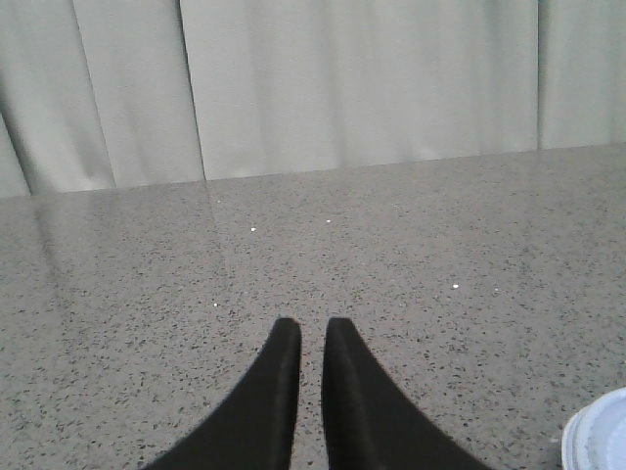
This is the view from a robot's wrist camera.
### Give me the depth of the spot at pixel (327, 306). Round it.
That's 32 centimetres.

### Please report the distance between the lens and the spot at pixel (476, 369). Round it.
Depth: 25 centimetres.

### Between the spot at pixel (558, 113) and the spot at pixel (327, 306), what's the distance? Round it.
Best guess: 48 centimetres.

### What depth does the camera see the spot at pixel (478, 256) at? Round it.
The spot at pixel (478, 256) sits about 37 centimetres away.

### What's the z-distance of the spot at pixel (382, 363) from the camera? Round it.
Looks like 26 centimetres.

### Distance, the spot at pixel (490, 453) to the spot at pixel (478, 256)? Round it.
19 centimetres or so.

